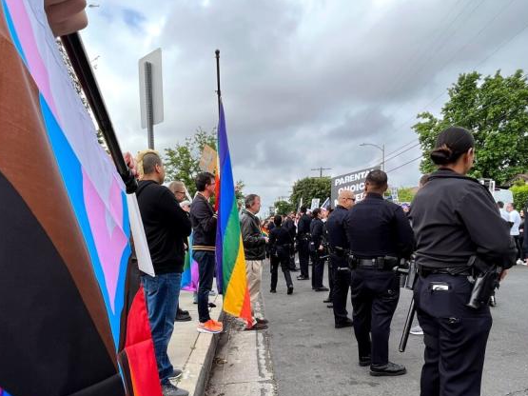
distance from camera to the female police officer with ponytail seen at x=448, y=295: 2.65 m.
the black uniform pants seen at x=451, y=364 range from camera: 2.61 m.
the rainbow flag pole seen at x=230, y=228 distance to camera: 4.64 m.
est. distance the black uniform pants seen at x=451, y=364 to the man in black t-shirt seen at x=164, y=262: 1.76 m.
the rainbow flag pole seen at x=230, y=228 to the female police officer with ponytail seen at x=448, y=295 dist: 2.21 m.
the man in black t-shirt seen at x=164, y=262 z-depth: 3.51 m.
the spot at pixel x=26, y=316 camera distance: 0.99 m.
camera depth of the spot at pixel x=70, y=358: 1.03 m.
